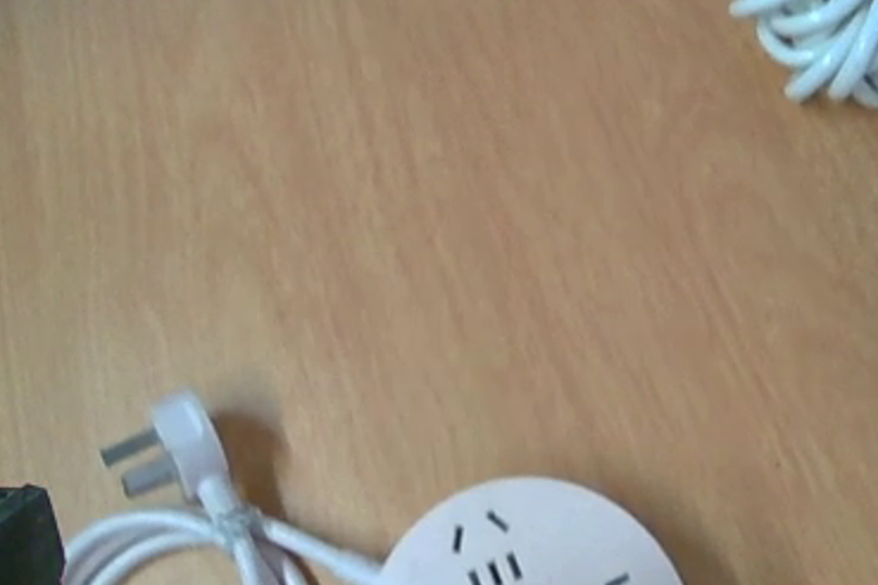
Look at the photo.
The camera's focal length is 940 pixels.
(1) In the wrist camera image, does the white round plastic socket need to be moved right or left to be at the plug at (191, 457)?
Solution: left
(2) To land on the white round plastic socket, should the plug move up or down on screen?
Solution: down
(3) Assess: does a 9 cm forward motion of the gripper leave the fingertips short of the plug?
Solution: yes
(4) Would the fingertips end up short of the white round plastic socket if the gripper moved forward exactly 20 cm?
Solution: no
